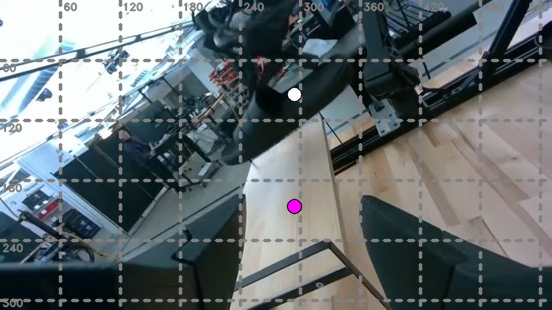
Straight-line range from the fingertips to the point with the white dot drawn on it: 34 cm.
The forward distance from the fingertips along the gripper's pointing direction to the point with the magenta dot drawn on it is 25 cm.
